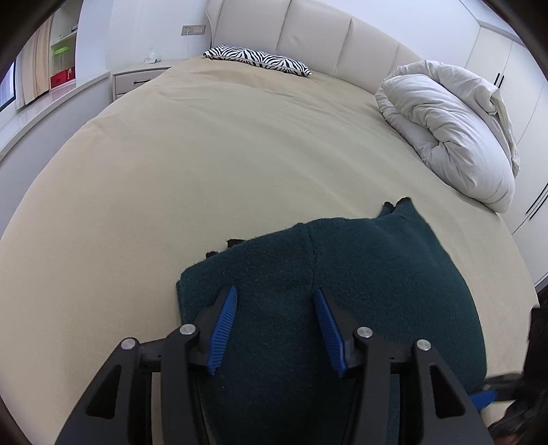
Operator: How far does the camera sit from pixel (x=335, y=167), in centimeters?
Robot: Depth: 25.0 cm.
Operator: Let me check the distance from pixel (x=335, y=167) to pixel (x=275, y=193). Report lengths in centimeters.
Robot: 11.1 cm
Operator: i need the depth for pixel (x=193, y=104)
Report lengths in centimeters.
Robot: Somewhere near 28.2 cm.
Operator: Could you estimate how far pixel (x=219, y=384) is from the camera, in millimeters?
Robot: 77 mm, roughly.
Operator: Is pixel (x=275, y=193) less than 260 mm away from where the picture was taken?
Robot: Yes.
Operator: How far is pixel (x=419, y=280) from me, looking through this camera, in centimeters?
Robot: Estimated at 13.6 cm.
